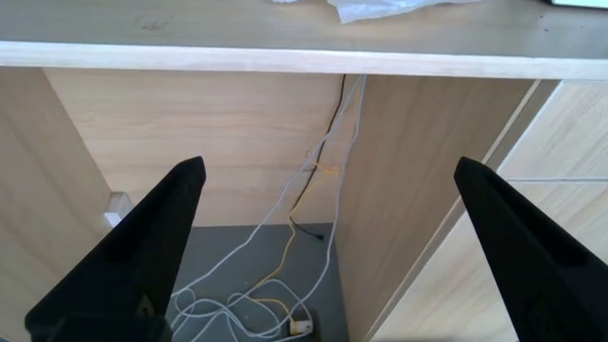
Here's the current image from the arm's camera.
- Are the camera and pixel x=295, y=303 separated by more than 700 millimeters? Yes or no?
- Yes
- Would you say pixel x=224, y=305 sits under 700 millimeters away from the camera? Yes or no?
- No
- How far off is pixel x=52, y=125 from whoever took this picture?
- Approximately 776 millimeters
